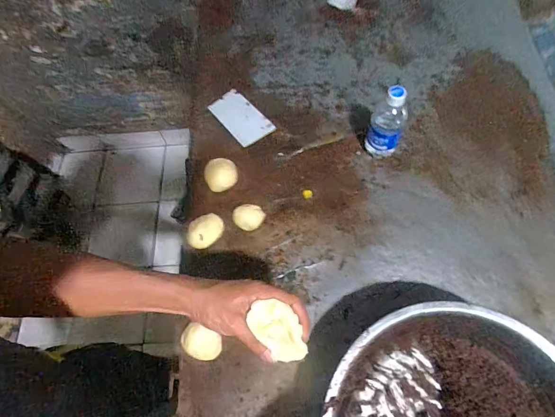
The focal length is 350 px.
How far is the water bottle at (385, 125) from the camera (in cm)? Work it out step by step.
Opposite edges: (400, 85), (375, 156)
Real size ≈ 14.2 cm
Size in pixels = √((400 − 375)² + (156 − 85)²) = 75 px
Depth = focal length × real size / size in pixels = 350 × 14.2 / 75 = 66.3 cm
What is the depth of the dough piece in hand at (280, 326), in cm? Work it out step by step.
Opposite edges: (256, 300), (300, 360)
Real size ≈ 8.5 cm
Size in pixels = √((300 − 256)² + (360 − 300)²) = 74 px
Depth = focal length × real size / size in pixels = 350 × 8.5 / 74 = 40.2 cm
